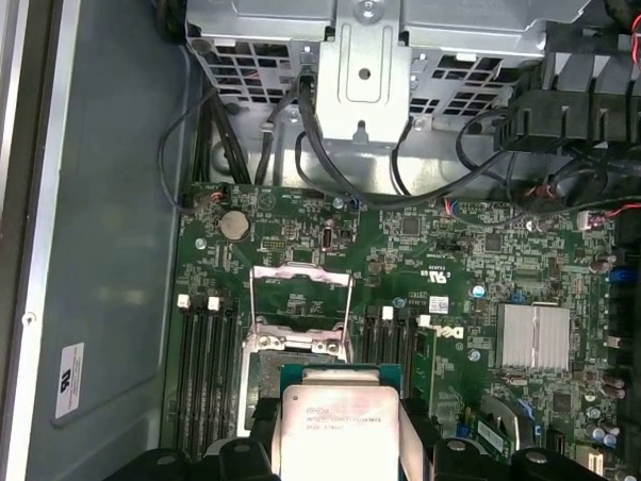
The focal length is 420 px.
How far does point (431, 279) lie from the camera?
0.293m

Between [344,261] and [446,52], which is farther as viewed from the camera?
[344,261]

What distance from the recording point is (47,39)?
15.4cm

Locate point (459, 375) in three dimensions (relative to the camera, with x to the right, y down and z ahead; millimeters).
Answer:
(95, 92, 286)

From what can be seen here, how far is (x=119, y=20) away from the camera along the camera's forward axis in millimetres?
201

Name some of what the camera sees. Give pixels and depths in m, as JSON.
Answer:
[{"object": "cpu cover", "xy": [300, 298], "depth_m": 0.292}, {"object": "finned silver heat sink", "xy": [533, 337], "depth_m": 0.278}]

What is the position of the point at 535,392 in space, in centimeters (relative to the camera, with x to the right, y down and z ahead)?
(14.6, 10.3, 28.4)

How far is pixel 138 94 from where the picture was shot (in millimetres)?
227

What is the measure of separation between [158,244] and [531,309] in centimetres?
24.9

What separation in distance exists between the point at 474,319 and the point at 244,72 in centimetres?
22.3

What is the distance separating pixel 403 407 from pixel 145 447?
209 mm

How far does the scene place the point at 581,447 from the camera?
280mm

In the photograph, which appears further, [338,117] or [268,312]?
[268,312]

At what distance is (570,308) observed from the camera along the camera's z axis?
0.949 feet

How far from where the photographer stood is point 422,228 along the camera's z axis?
0.972 ft

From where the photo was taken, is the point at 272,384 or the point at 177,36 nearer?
the point at 177,36

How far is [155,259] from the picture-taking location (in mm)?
266

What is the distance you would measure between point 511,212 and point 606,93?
0.094m
